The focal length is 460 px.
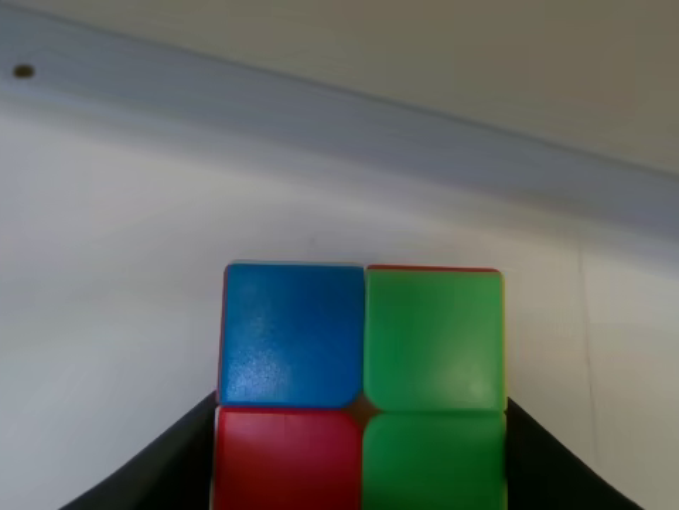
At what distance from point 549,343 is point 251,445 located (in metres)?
0.14

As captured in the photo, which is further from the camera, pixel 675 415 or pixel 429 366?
pixel 675 415

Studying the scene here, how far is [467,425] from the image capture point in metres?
0.07

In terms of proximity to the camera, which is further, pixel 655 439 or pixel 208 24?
pixel 208 24

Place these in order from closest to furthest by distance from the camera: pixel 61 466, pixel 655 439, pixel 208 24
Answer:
pixel 61 466 → pixel 655 439 → pixel 208 24

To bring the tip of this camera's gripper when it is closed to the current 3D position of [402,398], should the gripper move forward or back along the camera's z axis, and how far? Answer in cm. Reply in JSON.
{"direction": "back", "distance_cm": 2.3}

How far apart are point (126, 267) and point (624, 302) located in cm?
20.3

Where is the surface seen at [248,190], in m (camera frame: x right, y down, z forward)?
(-0.037, -0.026, 0.192)

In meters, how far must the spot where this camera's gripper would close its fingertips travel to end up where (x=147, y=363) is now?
0.09

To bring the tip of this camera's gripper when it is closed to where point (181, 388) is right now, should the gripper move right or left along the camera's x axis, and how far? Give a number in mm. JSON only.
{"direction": "left", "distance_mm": 56}

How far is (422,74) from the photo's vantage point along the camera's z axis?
20.4cm

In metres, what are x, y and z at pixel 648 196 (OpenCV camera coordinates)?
(0.157, -0.030, 0.227)

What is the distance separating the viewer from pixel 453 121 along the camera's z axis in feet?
0.73

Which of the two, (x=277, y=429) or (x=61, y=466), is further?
(x=61, y=466)

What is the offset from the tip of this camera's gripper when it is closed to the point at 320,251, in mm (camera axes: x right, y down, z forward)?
(-12, -33, 85)

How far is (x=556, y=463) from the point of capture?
6.7cm

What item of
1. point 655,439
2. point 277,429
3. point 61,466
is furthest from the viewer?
point 655,439

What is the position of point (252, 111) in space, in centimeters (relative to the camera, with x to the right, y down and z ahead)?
(-3.9, -6.5, 21.2)

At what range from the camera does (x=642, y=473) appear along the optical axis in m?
0.16

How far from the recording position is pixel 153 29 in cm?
20.8

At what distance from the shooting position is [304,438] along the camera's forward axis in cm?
7.4

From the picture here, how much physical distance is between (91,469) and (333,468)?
100 millimetres

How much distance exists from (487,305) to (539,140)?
17.5 centimetres

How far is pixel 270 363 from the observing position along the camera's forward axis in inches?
3.05

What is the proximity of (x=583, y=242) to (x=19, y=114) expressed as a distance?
24.9 centimetres

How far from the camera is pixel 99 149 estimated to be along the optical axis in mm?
191

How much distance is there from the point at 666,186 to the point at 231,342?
0.25 meters
